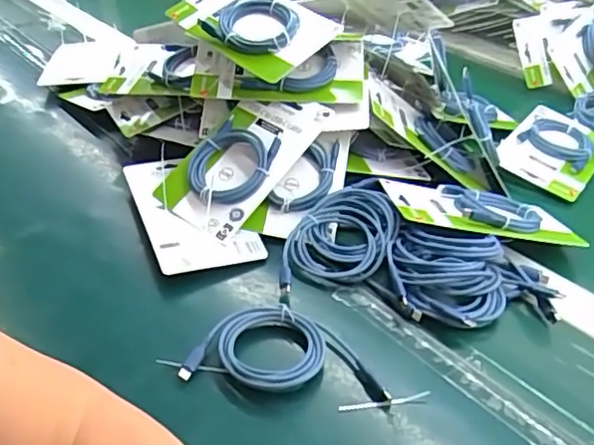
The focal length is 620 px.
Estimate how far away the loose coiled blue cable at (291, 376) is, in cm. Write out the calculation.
Edge pixels: (177, 374), (392, 400)
Physical span ≈ 16.7 cm
Span in the image = sqrt((392 - 177)^2 + (400 - 374)^2) = 217 px
Distance = focal length * physical span / span in the image = 620 * 16.7 / 217 = 47.7 cm
